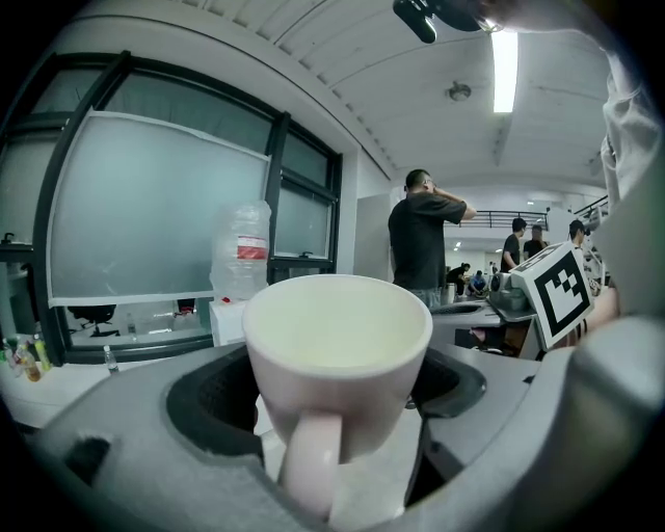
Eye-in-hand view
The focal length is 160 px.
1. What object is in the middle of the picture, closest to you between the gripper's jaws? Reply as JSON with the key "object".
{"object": "cup"}
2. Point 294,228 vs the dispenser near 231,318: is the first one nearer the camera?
no
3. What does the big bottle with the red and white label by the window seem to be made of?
Clear plastic
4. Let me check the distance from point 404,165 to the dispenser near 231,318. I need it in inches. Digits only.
121.5
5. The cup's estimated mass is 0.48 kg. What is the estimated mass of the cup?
0.48 kg
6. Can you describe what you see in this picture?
A light-coloured cup with a handle sits between the gripper's jaws in a large indoor room, with a big water bottle by dark-framed windows on the left and several people in the background on the right.
